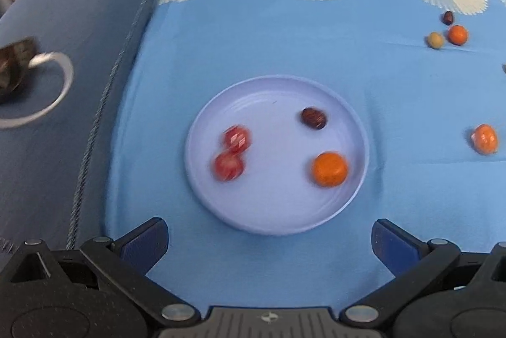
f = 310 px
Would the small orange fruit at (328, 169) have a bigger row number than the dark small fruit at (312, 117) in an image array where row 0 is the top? Yes
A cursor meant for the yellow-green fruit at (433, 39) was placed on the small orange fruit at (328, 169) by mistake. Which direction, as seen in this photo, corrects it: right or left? Right
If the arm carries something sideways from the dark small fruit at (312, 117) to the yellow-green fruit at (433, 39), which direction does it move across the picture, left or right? Right
